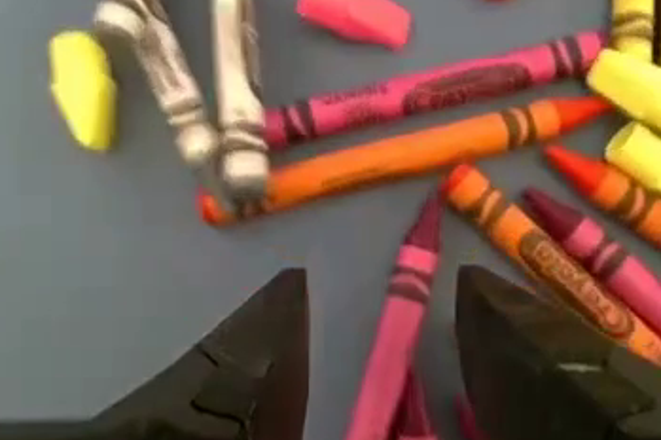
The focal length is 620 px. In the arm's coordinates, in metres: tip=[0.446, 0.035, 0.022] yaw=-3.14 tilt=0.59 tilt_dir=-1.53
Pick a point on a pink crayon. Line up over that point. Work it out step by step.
Pink crayon: at (385, 363)
Where the gripper would land: (373, 311)
Offset right in the picture ≈ 0.002 m
Offset up in the picture ≈ -0.011 m
Picture right, in the arm's axes = (cos(yaw), sin(yaw)) = (cos(-3.14), sin(-3.14)) = (-1.000, -0.002)
Picture up, in the arm's axes = (-sin(yaw), cos(yaw)) = (0.002, -1.000)
Move = offset right * picture right + offset up * picture up = 0.002 * (-1.000, -0.002) + (-0.011) * (0.002, -1.000) = (-0.002, 0.011) m
Target = tip + move = (0.446, 0.035) + (-0.002, 0.011) = (0.444, 0.046) m
Distance to move = sqrt((-0.002)^2 + 0.011^2) = 0.011 m
Lined up before moving (within 0.02 m)? 0.011 < 0.02, so yes
